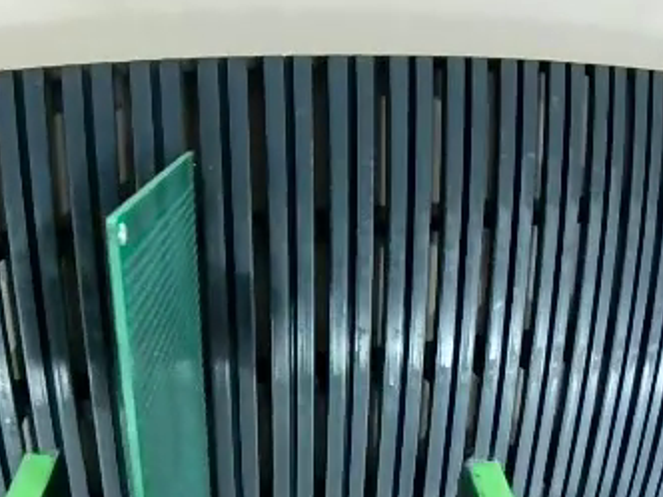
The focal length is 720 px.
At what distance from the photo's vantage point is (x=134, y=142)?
0.164 m

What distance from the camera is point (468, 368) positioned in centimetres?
20.4

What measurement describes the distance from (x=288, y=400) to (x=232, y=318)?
0.092ft

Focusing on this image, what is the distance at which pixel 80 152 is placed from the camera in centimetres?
15.9

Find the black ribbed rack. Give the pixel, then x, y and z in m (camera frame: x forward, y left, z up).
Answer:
[510, 296], at (0.204, -0.052, -0.014)

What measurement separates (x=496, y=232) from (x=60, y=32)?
12.8cm

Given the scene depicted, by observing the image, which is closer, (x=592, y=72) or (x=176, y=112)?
(x=176, y=112)

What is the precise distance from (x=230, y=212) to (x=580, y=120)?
0.333 ft

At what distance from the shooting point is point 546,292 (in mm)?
204

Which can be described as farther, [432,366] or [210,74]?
[432,366]

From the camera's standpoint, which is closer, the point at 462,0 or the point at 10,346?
the point at 10,346

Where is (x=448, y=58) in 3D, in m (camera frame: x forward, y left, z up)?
(0.180, -0.031, 0.049)

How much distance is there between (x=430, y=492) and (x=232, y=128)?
0.125 m

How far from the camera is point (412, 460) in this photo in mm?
206

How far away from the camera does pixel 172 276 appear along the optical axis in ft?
0.474

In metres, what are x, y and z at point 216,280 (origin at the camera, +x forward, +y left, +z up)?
(0.176, 0.028, -0.008)

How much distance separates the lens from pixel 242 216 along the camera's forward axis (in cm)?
17.4

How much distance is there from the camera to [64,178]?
0.537 ft
